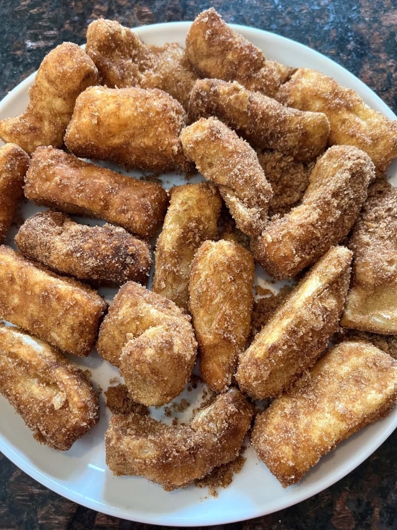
Give me the width of the fried dough stick @ <221, 307>, please. No need to be exact.
=> 3 cm.
Find the depth of the fried dough stick @ <221, 307>. No need to be exact.
=> 35 cm.
The fried dough stick @ <221, 307>: how long? No need to be exact.
=> 8 cm.
